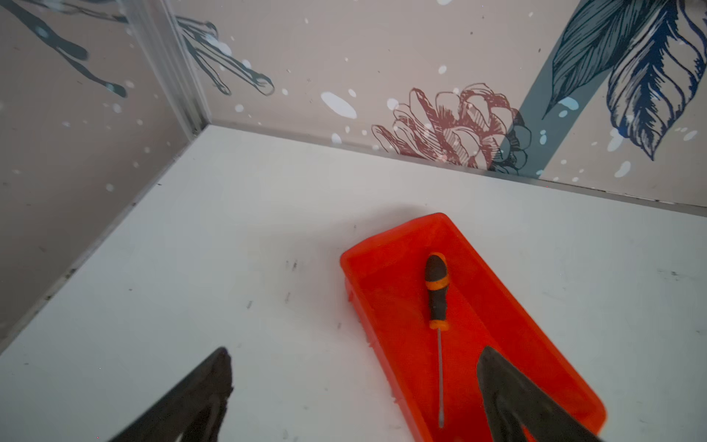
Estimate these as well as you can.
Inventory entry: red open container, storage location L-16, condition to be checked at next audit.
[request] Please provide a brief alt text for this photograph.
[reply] Screwdriver in a red bin on a white table
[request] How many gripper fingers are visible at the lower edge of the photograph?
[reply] Two gripper fingers are visible.
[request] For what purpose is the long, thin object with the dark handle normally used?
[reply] It is normally used for turning screws.
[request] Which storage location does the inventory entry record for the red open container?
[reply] The recorded storage location is L-16.
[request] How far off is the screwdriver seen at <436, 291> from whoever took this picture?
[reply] 0.265 meters
